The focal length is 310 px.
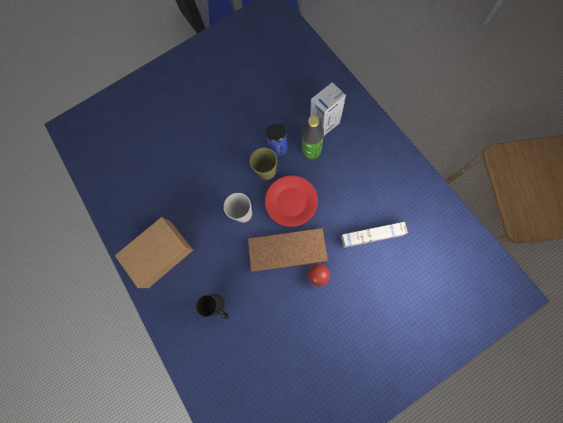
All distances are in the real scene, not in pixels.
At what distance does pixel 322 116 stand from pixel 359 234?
400 mm

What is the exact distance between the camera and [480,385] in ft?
5.064

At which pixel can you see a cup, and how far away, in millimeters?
[238, 207], 1090 millimeters

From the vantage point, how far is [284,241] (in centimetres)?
103.4

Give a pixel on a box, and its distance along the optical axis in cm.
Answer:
(153, 253), 100.2 cm

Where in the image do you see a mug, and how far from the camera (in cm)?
[209, 306], 101.6 cm

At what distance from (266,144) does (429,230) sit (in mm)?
637

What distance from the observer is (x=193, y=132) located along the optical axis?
1.181 m

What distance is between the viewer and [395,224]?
3.276 feet

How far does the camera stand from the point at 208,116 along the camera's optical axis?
1.193 m

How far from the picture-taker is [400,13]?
6.927 ft

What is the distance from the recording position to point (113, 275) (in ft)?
5.938

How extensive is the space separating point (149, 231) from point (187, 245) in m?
0.129

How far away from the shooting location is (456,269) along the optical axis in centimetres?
99.4

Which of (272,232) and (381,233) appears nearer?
(381,233)

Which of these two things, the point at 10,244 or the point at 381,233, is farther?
the point at 10,244

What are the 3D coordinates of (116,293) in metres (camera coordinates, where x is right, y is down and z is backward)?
(-0.947, 0.467, -1.783)

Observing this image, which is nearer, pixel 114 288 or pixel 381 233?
pixel 381 233

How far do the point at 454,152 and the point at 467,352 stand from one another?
128.1cm

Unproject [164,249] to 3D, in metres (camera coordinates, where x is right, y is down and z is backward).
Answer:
(-0.376, 0.123, -1.002)
